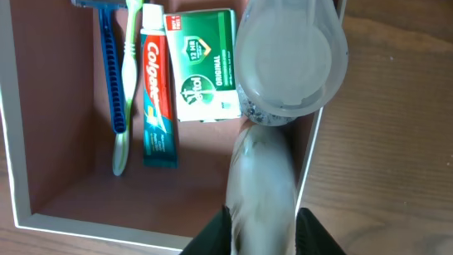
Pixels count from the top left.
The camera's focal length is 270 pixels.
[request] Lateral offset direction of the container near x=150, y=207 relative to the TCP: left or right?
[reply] left
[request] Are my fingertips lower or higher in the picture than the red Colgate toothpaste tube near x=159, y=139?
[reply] lower
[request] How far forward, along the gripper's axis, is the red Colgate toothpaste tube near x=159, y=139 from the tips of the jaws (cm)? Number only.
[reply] 15.2
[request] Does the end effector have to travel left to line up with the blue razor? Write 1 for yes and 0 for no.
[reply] 1
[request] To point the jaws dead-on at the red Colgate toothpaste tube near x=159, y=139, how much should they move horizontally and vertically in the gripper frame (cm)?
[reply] left: 9.7 / down: 4.0
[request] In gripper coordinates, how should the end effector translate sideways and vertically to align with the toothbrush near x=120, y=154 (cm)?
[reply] left: 13.7 / down: 5.5
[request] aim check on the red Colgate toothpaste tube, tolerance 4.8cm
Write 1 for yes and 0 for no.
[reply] 0
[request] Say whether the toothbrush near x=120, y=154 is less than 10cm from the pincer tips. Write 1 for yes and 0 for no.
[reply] 0
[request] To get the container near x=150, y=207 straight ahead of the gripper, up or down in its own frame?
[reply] down
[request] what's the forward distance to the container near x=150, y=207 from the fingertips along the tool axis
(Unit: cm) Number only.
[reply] 10.9
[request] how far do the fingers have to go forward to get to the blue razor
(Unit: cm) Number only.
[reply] 16.0
